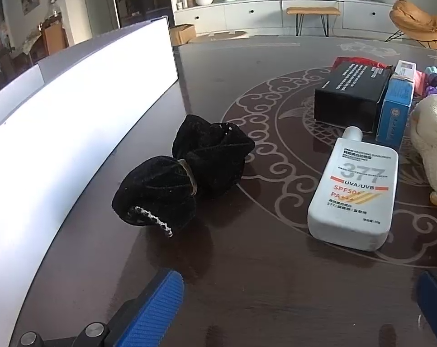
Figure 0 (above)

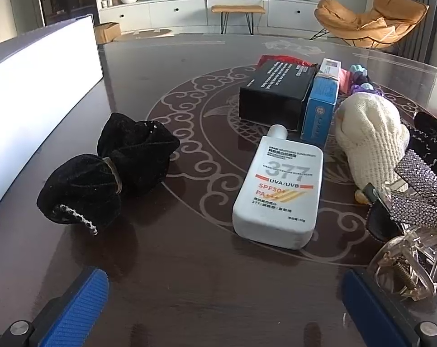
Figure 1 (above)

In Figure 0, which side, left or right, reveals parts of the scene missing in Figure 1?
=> Left.
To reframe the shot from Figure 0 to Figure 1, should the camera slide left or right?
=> Right.
